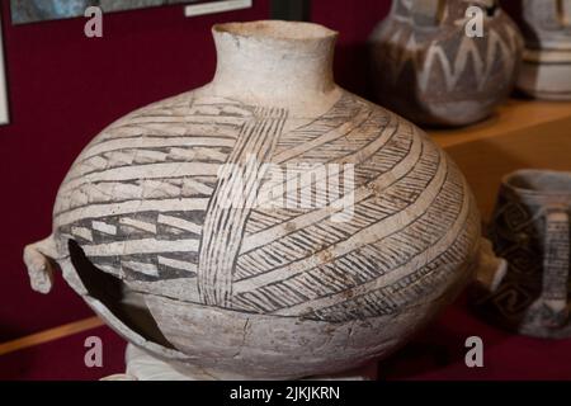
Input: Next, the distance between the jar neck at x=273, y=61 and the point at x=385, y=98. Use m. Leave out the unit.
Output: 0.41
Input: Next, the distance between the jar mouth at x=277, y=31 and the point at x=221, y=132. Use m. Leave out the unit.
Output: 0.13
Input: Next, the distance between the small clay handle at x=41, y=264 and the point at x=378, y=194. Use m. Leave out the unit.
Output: 0.28
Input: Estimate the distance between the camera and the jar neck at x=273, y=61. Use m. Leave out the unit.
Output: 1.18
